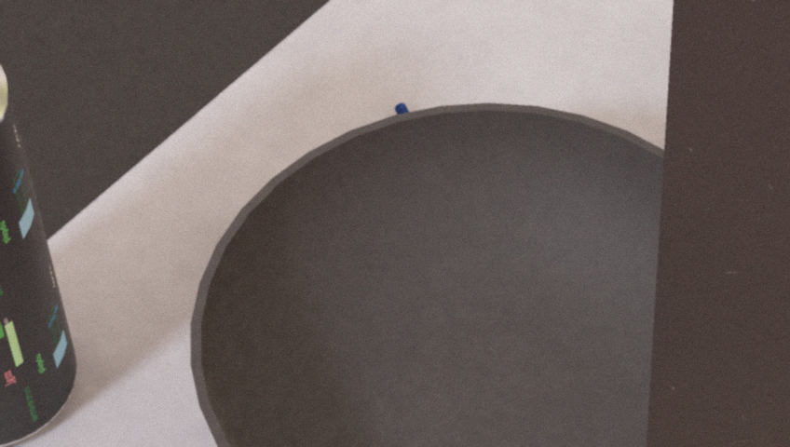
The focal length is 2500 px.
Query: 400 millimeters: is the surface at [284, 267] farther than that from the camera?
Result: yep
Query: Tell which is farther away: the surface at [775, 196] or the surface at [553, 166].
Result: the surface at [553, 166]
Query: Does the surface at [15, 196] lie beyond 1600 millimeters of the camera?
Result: nope
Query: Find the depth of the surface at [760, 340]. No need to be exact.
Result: 473 millimeters
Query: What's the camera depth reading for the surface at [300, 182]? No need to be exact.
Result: 749 millimeters
